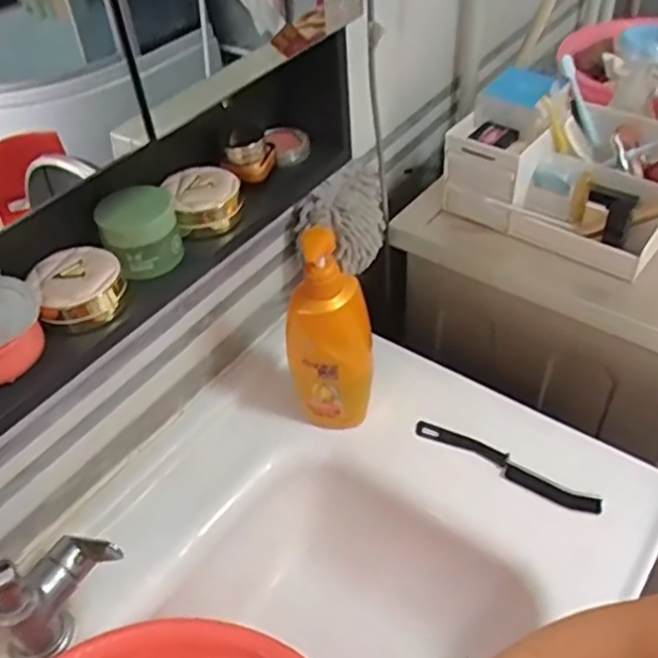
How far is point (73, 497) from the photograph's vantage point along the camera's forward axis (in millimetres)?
726

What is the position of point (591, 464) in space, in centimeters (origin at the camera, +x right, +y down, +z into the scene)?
(28.7, 14.8, 75.0)

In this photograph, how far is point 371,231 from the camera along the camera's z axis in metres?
0.842

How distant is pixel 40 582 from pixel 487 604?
1.400 ft

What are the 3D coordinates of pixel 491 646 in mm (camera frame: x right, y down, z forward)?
(160, 313, 675)

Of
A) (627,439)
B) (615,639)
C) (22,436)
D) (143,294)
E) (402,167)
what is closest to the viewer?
(615,639)

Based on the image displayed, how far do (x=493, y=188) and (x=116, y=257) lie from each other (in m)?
0.454

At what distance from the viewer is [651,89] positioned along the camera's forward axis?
2.746 feet

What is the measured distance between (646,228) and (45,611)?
71.6 cm

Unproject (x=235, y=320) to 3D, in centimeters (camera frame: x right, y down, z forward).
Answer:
(-12.1, -1.1, 88.3)

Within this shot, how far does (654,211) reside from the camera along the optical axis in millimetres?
734

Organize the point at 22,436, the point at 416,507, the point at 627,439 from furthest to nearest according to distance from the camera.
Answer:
the point at 627,439, the point at 416,507, the point at 22,436

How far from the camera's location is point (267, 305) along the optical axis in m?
0.890

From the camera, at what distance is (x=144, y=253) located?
550 mm

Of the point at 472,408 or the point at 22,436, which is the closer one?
the point at 22,436

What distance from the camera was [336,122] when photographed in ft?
2.158

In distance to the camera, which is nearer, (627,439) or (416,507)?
(416,507)

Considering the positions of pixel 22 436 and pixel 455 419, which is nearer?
pixel 22 436

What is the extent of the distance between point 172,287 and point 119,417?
0.236 meters

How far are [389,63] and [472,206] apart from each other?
9.82 inches

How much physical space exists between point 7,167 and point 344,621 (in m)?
1.902

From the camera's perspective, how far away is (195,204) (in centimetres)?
58.0

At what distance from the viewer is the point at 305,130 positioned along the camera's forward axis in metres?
0.676
